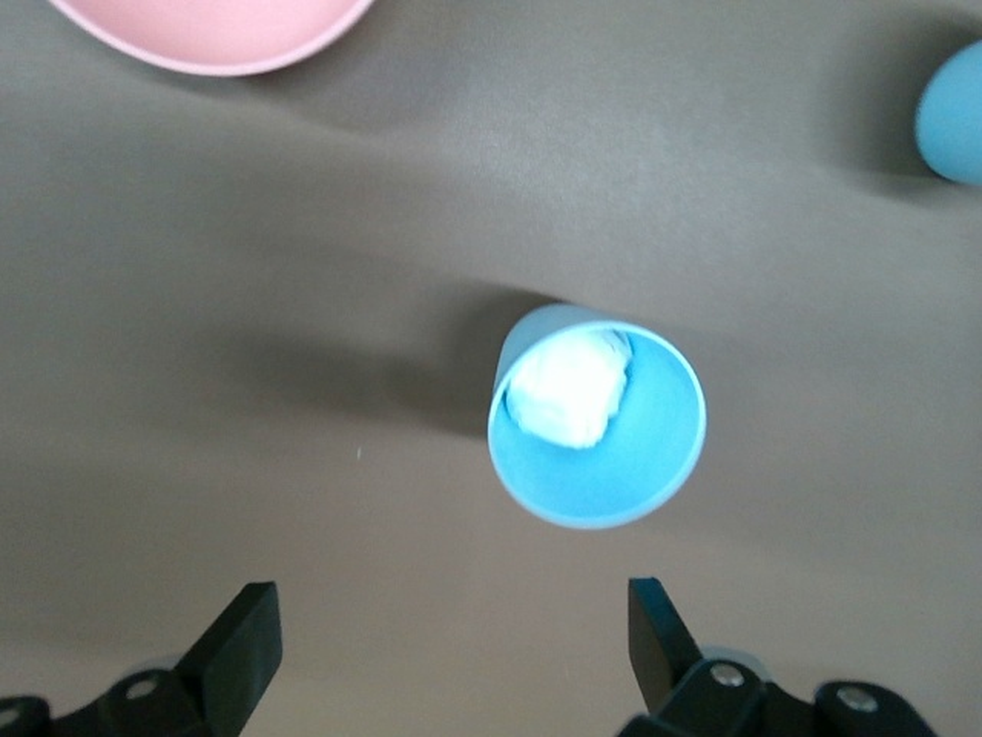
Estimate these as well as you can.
Tell me how far the end effector's fingertips are from the light-blue cup near <949, 111>.
A. 477 millimetres B. 140 millimetres C. 258 millimetres D. 76 millimetres
-> C.
To line the hand up with the pink bowl near <195, 37>, how far left or right, and how far up or down?
A. 97 millimetres to the right, then 174 millimetres up B. 97 millimetres to the left, then 174 millimetres up C. 97 millimetres to the right, then 174 millimetres down D. 97 millimetres to the left, then 174 millimetres down
-> B.
tcp to the pink bowl near <195, 37> along the approach axis, how far
A. 72 millimetres B. 156 millimetres
-> A.
